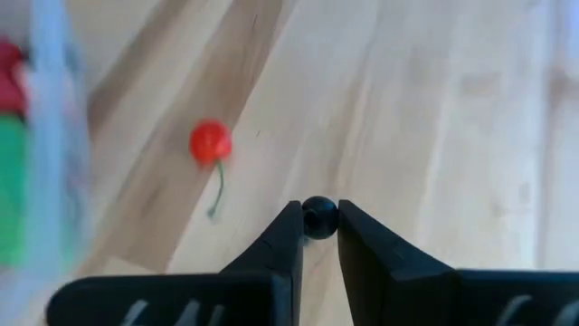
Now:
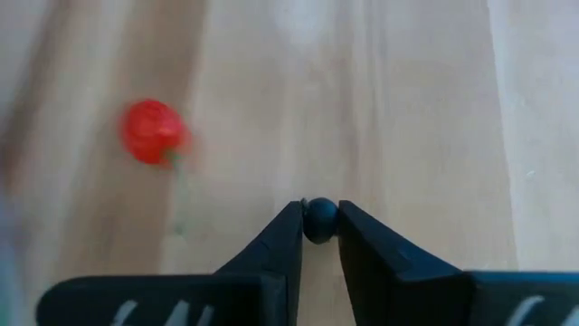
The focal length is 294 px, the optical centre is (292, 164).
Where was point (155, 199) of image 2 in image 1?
[196, 186]
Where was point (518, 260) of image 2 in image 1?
hidden
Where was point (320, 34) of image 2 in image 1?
[336, 112]
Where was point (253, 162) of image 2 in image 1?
[270, 182]
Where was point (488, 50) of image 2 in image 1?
[432, 158]
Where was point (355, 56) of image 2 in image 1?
[353, 134]
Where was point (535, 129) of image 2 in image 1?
[443, 215]
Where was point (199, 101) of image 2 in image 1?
[244, 129]
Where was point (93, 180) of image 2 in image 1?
[154, 159]
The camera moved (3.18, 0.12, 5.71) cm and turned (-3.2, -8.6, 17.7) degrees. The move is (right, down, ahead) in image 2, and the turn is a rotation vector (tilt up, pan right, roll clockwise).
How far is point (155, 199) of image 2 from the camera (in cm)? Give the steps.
Match in image 1: (196, 186)
Lens distortion: small
Without the rotation = (196, 186) rotated by (3.2, 8.6, -17.7) degrees = (251, 190)
Shift in x = 251 - 155 = 96 px
Pixels from centre = 251 - 292 = -41 px
Depth = (focal length × move right - pixels from centre × move ahead) / shift = (294 × 3.18 - (-41) × 5.71) / 96 = (934.92 - (-234.11)) / 96 = 1169.03 / 96 = 12.2 cm
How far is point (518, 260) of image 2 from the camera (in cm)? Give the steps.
Match in image 1: hidden, so can't triangulate
Depth ≈ 10.5 cm
